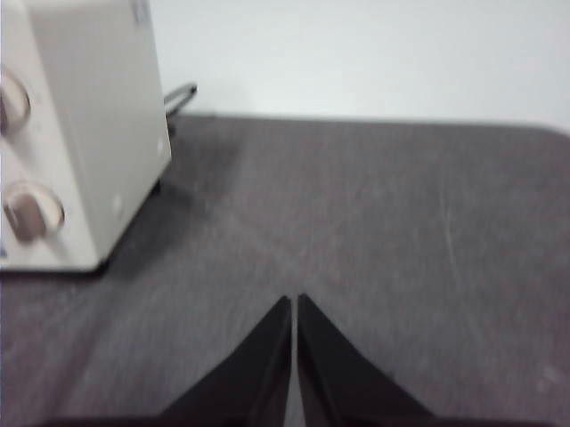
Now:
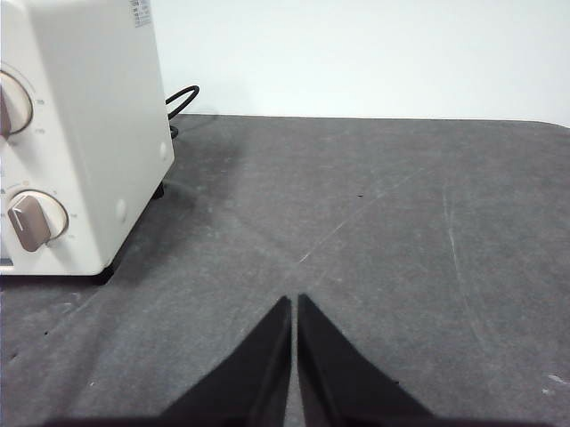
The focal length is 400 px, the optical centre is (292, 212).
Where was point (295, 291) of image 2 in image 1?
[293, 288]
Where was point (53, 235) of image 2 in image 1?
[49, 229]
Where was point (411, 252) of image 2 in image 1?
[407, 249]
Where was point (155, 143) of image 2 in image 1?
[152, 142]
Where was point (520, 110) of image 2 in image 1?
[517, 114]
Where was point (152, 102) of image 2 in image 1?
[150, 101]
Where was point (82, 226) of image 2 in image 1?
[78, 221]
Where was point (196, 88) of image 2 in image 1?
[194, 86]
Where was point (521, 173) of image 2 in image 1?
[517, 175]
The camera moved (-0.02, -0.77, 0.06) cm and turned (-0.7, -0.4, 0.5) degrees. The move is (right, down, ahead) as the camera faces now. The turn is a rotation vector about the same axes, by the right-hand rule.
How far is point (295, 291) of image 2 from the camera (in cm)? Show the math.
Match in image 1: (293, 288)
Lens distortion: small
Without the rotation = (293, 288) rotated by (0.7, 0.4, -0.5) degrees = (296, 283)
Shift in y = 283 - 291 = -8 px, too small to triangulate
Depth by eye ≈ 32.0 cm
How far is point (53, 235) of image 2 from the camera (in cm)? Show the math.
Match in image 1: (49, 229)
Lens distortion: small
Without the rotation = (49, 229) rotated by (0.7, 0.4, -0.5) degrees = (53, 226)
Shift in y = 226 - 235 = -9 px, too small to triangulate
Depth by eye ≈ 27.3 cm
